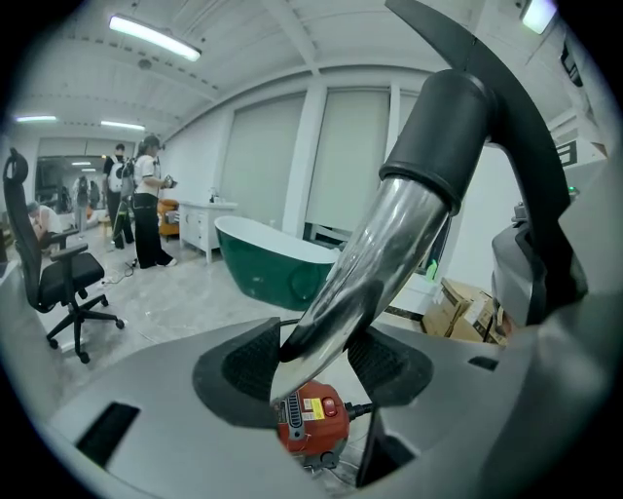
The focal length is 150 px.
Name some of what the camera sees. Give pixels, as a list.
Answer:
- wand (389,243)
- vacuum (311,419)

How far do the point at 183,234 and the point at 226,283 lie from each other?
136.6 centimetres

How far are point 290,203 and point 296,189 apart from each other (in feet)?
0.55

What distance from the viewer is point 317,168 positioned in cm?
162.0

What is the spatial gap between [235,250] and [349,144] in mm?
1615

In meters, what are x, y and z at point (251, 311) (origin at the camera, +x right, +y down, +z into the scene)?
(-0.517, 0.544, 1.108)

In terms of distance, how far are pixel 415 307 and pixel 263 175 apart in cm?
247.0

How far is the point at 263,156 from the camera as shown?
1836 millimetres

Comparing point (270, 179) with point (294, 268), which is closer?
point (294, 268)

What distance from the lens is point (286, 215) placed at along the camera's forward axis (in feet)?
5.52

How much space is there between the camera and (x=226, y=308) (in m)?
1.06

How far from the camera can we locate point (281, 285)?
1149 millimetres

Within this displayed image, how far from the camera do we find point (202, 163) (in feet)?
7.01

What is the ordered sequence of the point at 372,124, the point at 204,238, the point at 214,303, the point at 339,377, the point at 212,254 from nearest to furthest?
the point at 339,377 < the point at 214,303 < the point at 372,124 < the point at 204,238 < the point at 212,254

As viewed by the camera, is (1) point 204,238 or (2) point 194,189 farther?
(2) point 194,189

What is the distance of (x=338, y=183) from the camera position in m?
1.57

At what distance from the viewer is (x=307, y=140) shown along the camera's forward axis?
144.9 centimetres

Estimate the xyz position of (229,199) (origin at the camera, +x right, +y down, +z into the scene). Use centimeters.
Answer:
(-138.8, -76.5, 215.9)
